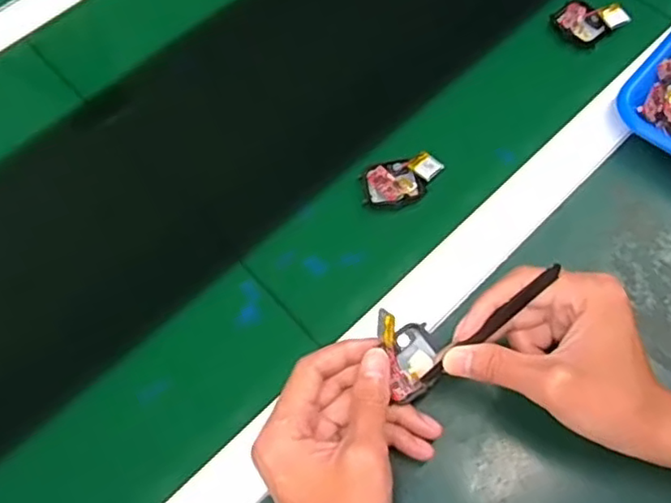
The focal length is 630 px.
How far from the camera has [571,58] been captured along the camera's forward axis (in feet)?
1.66

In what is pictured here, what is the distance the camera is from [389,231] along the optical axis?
0.46 metres

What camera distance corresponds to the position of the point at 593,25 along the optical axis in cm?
51.1

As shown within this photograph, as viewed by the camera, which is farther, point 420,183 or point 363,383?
point 420,183

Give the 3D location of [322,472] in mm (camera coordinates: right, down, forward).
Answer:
(-5, 114, 332)

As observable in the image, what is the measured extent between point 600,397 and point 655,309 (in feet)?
0.42

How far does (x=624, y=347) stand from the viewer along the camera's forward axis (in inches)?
12.61

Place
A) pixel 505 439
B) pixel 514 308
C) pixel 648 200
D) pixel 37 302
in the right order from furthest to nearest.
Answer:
pixel 37 302 → pixel 648 200 → pixel 505 439 → pixel 514 308

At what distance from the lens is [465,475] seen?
38.5 centimetres

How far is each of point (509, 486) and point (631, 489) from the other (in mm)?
74

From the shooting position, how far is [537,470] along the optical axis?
0.38 m

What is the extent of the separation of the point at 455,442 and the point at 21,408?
2.072ft

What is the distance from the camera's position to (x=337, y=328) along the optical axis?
447 mm

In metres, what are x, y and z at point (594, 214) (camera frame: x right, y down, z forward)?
(0.190, -0.027, 0.440)

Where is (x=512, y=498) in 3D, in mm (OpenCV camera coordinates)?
(109, 150, 375)

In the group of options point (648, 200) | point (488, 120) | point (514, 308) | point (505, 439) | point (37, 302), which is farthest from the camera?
point (37, 302)

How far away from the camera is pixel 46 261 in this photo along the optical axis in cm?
83.1

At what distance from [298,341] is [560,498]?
19.8 cm

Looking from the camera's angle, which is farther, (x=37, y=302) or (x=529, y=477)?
(x=37, y=302)

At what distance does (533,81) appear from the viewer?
0.50 metres

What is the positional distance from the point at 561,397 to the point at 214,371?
0.777ft

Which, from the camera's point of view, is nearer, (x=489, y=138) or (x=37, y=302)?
(x=489, y=138)

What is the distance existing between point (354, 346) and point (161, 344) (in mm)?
145
